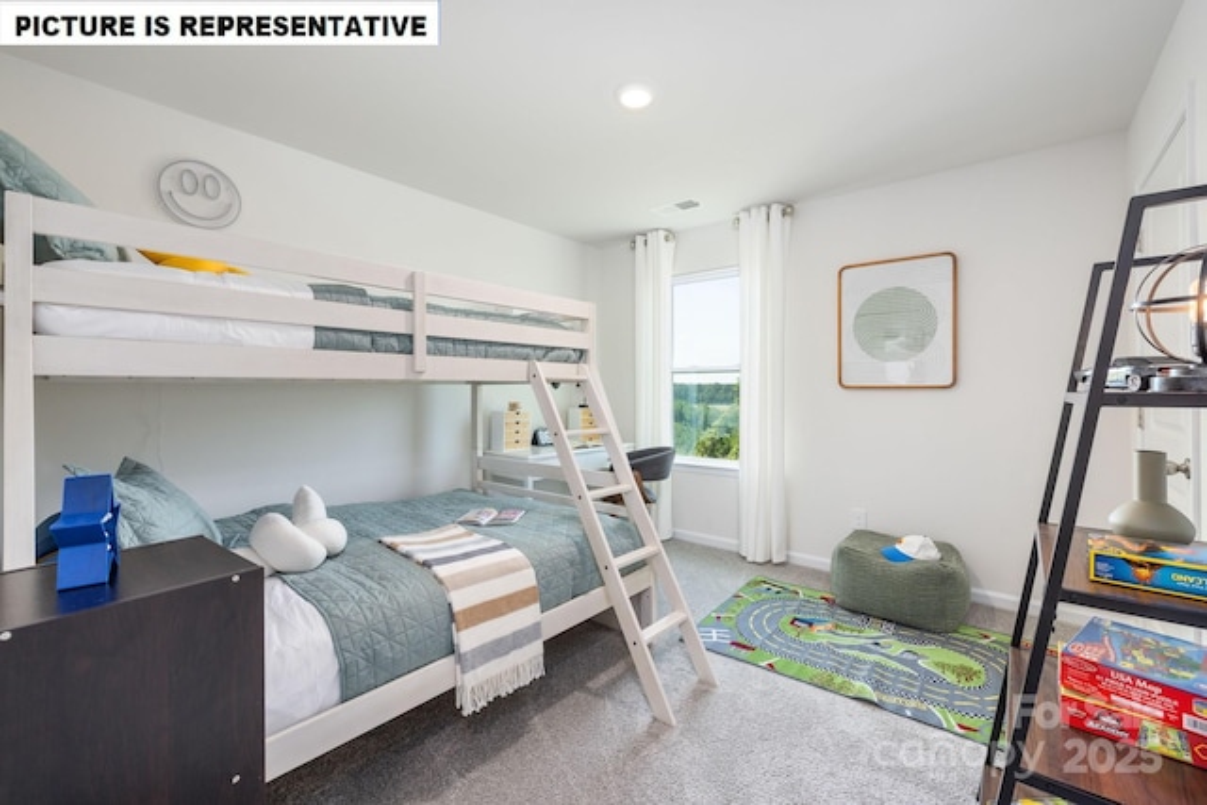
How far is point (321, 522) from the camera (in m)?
1.893
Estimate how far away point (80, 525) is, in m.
0.792
